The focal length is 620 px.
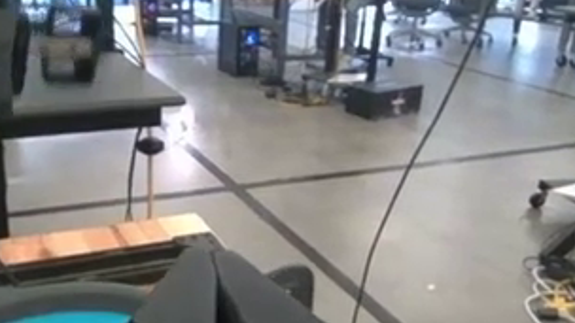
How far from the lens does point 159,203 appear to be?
9.810 feet

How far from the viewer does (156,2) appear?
6.024 m

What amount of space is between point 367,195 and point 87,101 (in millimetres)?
2420

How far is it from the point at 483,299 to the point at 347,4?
114.33 inches

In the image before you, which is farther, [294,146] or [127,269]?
[294,146]

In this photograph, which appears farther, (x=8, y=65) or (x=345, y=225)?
(x=345, y=225)

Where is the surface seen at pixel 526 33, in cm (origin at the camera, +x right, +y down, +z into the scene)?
(252.3, -139.4, 731.4)

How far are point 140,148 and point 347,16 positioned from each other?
394.7 centimetres

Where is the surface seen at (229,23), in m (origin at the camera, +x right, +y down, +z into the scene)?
(-0.529, -1.222, 5.453)

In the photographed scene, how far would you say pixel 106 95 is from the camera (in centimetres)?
110.4

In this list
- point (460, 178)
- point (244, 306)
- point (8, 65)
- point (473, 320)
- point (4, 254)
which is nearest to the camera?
point (244, 306)

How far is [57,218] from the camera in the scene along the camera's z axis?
8.867ft

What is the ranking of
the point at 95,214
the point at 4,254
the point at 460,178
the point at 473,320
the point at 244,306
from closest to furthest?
the point at 244,306, the point at 4,254, the point at 473,320, the point at 95,214, the point at 460,178

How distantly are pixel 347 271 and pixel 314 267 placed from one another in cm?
12.9

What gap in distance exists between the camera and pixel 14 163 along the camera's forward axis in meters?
3.228

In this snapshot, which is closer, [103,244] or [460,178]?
[103,244]

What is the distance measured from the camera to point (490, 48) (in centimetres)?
688.3

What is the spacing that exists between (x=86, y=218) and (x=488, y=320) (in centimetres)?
170.4

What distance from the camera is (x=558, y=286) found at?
8.504 feet

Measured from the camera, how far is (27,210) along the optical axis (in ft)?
9.013

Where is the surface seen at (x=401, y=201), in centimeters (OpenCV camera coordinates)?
(55.6, 20.4, 330.0)

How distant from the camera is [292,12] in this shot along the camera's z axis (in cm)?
539.8

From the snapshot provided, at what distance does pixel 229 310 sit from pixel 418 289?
2528mm
